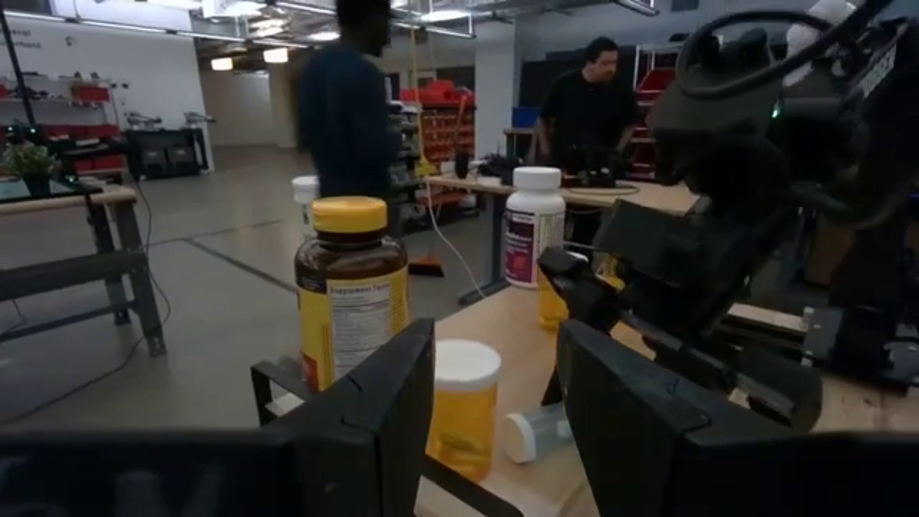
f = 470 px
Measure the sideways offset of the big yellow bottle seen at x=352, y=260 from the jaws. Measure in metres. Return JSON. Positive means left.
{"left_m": 0.076}
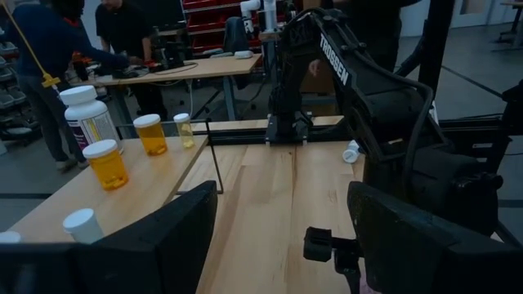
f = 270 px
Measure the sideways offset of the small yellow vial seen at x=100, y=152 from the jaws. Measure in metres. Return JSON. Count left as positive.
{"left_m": 0.241}
